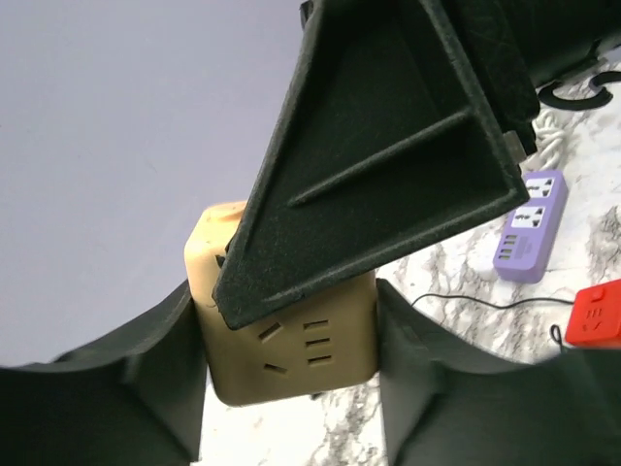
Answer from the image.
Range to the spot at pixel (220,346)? Roughly 0.115 meters
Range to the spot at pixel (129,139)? Roughly 0.583 meters
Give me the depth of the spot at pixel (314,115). Roughly 0.097 meters
